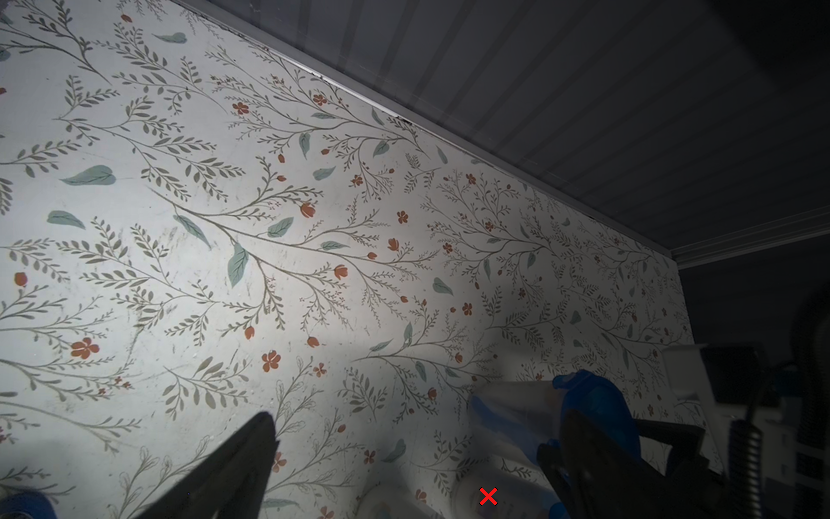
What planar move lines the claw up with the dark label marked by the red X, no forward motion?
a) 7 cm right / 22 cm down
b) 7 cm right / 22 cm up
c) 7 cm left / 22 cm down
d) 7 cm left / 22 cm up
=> a
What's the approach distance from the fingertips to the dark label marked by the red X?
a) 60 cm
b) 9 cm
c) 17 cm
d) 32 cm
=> b
